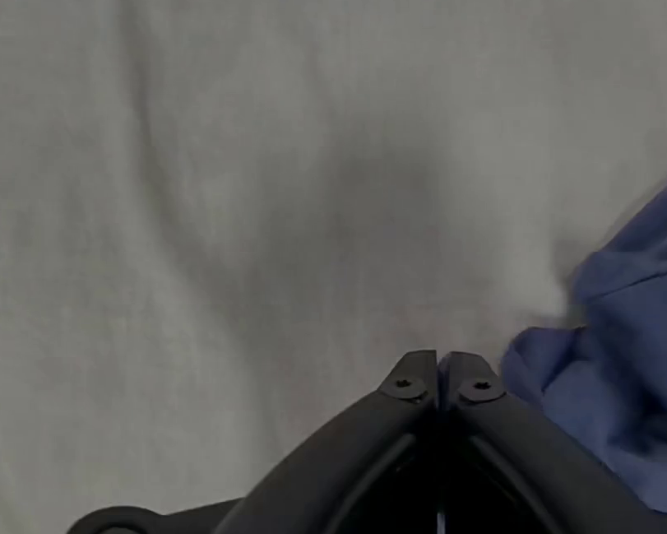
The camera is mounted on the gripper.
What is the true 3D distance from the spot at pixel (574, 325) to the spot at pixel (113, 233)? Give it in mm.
195 mm.
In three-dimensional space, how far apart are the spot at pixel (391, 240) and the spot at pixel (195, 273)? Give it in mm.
80 mm.
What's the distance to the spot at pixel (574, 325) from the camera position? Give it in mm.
174 mm.
